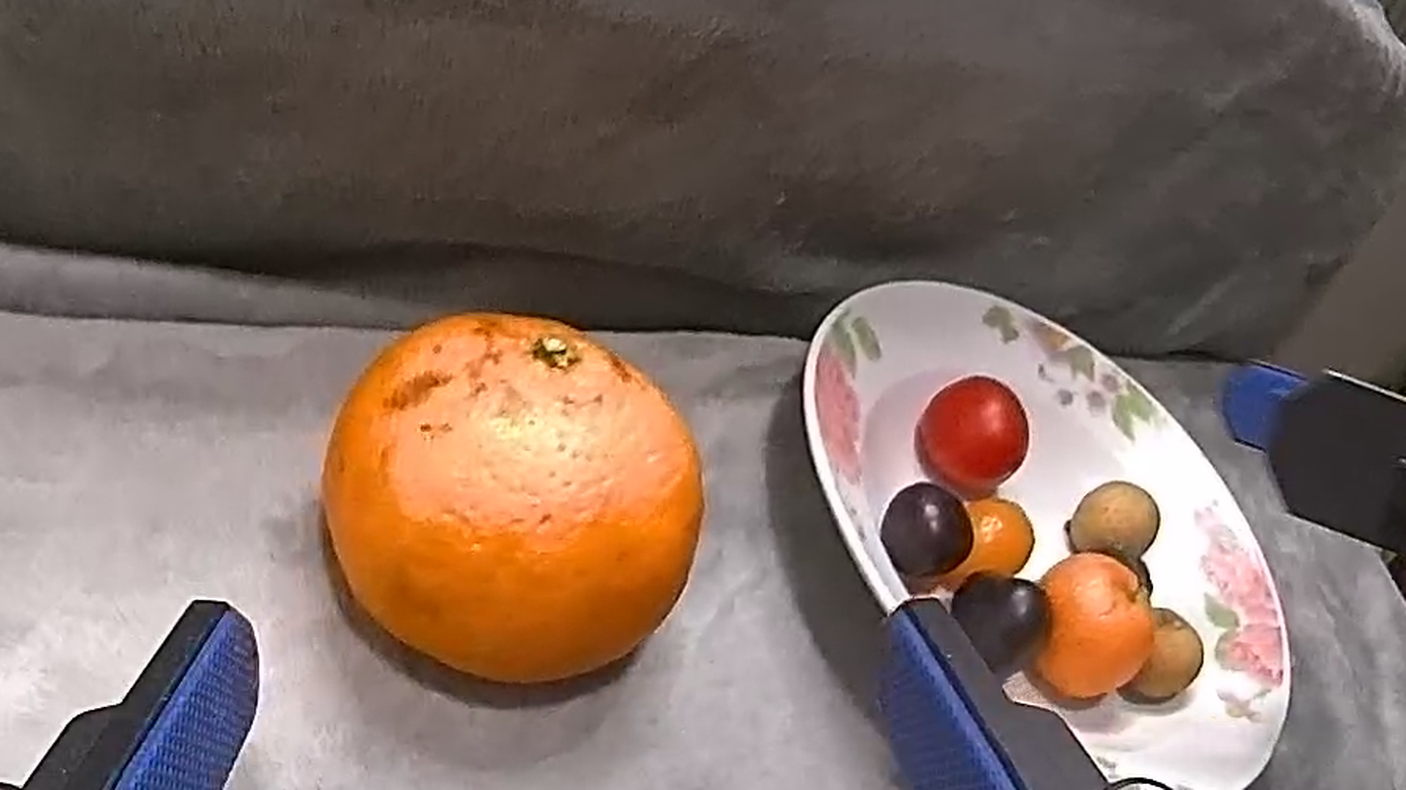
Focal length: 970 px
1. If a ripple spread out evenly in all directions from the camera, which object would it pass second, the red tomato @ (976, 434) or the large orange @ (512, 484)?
The red tomato.
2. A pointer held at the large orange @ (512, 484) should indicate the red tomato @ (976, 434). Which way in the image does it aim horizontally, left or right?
Right.
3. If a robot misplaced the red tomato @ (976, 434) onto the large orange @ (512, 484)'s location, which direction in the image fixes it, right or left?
Right.
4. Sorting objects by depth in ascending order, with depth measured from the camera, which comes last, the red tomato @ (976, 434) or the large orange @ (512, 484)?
The red tomato.
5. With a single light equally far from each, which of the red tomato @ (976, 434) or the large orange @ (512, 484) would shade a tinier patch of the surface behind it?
The red tomato.
